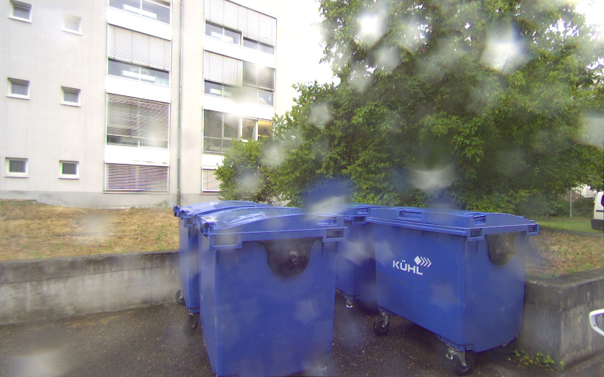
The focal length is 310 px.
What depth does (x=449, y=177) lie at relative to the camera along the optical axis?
6.84m

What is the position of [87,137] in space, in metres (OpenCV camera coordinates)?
(-9.63, -2.26, 13.76)

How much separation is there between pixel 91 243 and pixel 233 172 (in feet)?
30.0

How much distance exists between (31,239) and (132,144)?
11048 mm

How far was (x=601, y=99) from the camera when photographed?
6795 mm

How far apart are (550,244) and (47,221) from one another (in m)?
10.4

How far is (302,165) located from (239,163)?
270 inches

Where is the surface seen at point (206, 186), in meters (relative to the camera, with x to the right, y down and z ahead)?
(-5.26, -0.24, 16.69)

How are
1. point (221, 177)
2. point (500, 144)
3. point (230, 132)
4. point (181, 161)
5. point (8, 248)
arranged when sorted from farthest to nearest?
point (230, 132) > point (181, 161) > point (221, 177) > point (500, 144) > point (8, 248)

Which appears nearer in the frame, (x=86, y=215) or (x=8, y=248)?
(x=8, y=248)

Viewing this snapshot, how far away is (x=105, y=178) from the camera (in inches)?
557

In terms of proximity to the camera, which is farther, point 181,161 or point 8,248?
point 181,161

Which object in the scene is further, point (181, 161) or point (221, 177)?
point (181, 161)

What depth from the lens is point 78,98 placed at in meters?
13.7

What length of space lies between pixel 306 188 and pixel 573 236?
18.2 ft

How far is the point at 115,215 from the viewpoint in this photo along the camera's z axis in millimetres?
9881

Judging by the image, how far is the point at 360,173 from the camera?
7.17 meters

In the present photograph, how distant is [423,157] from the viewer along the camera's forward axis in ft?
26.2

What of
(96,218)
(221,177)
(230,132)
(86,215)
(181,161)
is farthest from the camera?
(230,132)

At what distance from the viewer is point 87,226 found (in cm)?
668

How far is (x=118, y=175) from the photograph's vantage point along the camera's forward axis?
14455 millimetres

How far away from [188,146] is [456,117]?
13555mm

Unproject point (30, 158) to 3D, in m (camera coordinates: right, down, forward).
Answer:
(-11.26, -1.28, 12.72)
